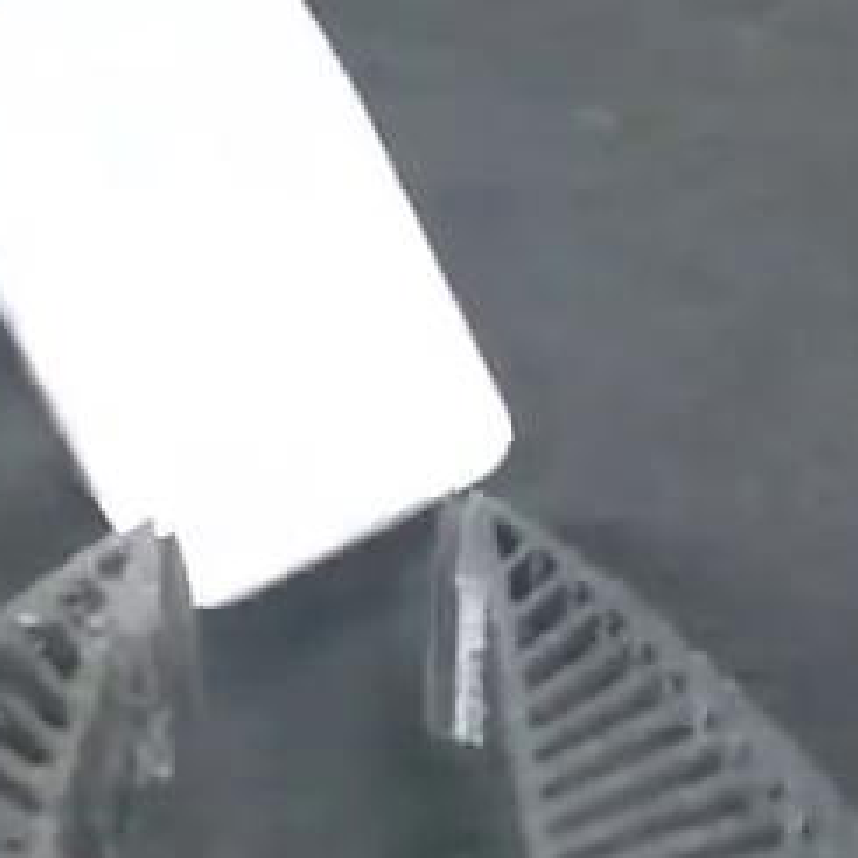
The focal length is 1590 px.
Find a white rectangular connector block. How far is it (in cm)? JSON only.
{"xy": [183, 211], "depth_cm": 13.7}
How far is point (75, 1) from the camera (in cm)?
13.8
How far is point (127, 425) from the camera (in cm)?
13.4
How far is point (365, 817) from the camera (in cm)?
14.3
